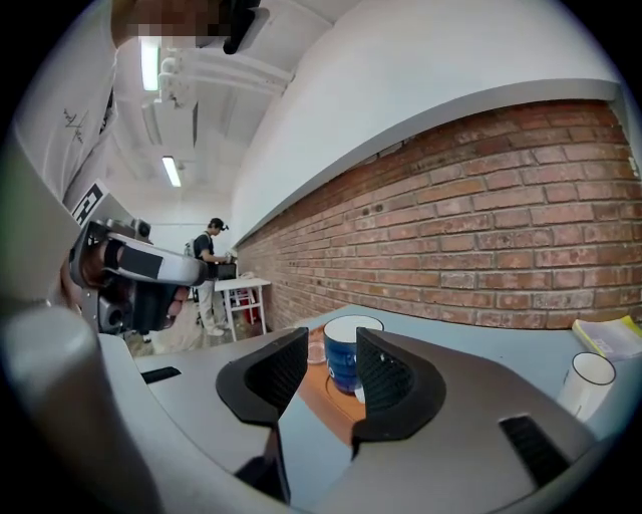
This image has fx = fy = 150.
Report the depth value at the blue mug located at (345, 356). Answer in centimetres. Roughly is fine. Answer in a sentence. Seen from the camera, the blue mug located at (345, 356) lies at a depth of 14 centimeters.
What depth would a depth sensor at the camera report for the spot at (223, 172) (centimetres)? Roughly is fine. Tell me briefly. The spot at (223, 172) sits 274 centimeters from the camera.
What's the z-distance of the spot at (358, 157) from the camera (centimetres)? Roughly is fine. Answer in a sentence. The spot at (358, 157) lies at roughly 56 centimeters from the camera.
Quick one: the spot at (238, 294) or the spot at (396, 158), which is farther out from the camera? Answer in a sentence. From the camera's viewpoint, the farther of the spot at (396, 158) and the spot at (238, 294) is the spot at (238, 294).
Camera-to-spot at (303, 121) range (centimetres)? Roughly is fine. Answer in a sentence. Measured from the camera, the spot at (303, 121) is 78 centimeters away.
Distance from the blue mug located at (345, 356) to the spot at (396, 158) (centimetres)? Roughly is fine. Answer in a sentence. From the spot at (396, 158) to the blue mug located at (345, 356) it is 67 centimeters.
